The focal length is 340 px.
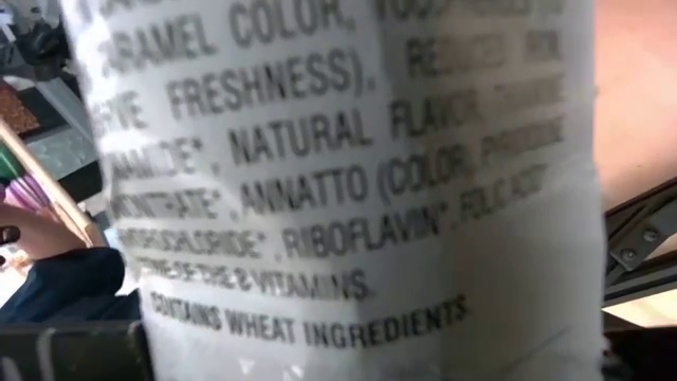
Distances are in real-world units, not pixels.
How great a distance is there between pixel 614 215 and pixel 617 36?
0.136 metres

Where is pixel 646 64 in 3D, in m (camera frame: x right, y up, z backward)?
(0.211, 0.087, -0.231)

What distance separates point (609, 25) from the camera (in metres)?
0.233

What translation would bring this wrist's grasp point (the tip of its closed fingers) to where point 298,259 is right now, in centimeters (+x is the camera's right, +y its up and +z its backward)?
(-1.6, 0.8, 5.4)

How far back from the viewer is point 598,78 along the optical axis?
0.251 meters

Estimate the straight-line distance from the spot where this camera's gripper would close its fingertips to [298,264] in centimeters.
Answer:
5.7

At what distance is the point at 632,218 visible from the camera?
0.875ft

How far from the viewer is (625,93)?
24.5 centimetres

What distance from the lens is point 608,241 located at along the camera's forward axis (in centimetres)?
26.5

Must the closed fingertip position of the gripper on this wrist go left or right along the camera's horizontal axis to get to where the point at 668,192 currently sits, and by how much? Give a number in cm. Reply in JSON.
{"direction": "right", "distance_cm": 23.8}

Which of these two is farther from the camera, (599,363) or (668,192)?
(668,192)

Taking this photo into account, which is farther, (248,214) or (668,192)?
(668,192)

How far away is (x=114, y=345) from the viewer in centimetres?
3.6

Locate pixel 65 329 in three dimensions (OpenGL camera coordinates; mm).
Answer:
(-28, -14, -36)

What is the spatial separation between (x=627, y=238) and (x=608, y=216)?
0.085 ft

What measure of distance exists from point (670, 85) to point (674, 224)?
0.098 meters

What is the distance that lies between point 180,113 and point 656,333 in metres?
0.072

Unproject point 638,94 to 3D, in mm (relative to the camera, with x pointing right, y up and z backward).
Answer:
(215, 69, -241)

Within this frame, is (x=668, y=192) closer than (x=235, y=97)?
No

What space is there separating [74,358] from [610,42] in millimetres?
321

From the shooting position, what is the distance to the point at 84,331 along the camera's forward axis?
0.036m

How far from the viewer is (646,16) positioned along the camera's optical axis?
0.721 feet

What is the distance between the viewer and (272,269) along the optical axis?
0.183 feet
